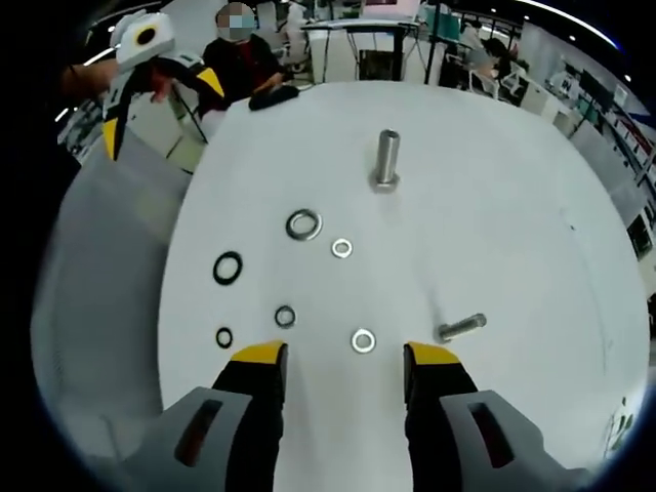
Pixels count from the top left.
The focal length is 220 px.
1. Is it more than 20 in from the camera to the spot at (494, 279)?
no
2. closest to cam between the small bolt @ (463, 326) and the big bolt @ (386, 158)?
the small bolt
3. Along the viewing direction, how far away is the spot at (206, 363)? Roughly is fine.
15 cm
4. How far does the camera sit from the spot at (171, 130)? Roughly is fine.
171 cm
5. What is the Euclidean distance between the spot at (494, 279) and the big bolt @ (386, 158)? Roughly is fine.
16 cm
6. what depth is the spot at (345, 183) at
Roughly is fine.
23 cm
